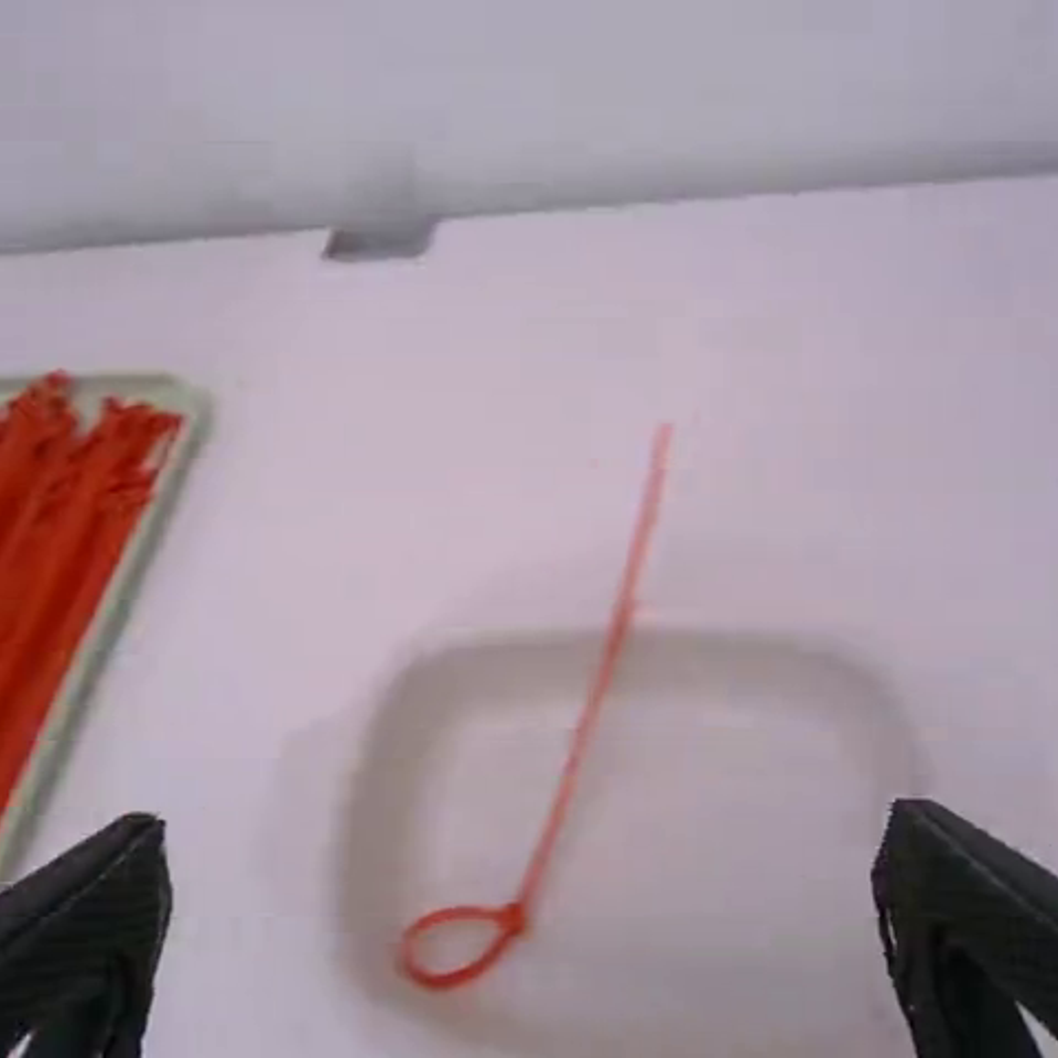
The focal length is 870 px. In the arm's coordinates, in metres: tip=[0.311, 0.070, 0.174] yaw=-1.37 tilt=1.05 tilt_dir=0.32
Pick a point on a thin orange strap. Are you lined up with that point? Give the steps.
Thin orange strap: at (512, 915)
Going straight down, the gripper lands at: (668, 1021)
Offset right in the image ~ -0.050 m
Offset up in the image ~ 0.032 m
Image right, in the arm's axes = (cos(yaw), sin(yaw)) = (cos(-1.37), sin(-1.37)) = (0.199, -0.980)
Image up, in the arm's axes = (-sin(yaw), cos(yaw)) = (0.980, 0.199)
Move = offset right * image right + offset up * image up = -0.050 * (0.199, -0.980) + 0.032 * (0.980, 0.199) = (0.021, 0.055) m
Goal = tip + move = (0.311, 0.070) + (0.021, 0.055) = (0.332, 0.125) m
Distance to move = sqrt(0.021**2 + 0.055**2) = 0.059 m
Lined up (within 0.02 m)? 0.059 >= 0.02, so no
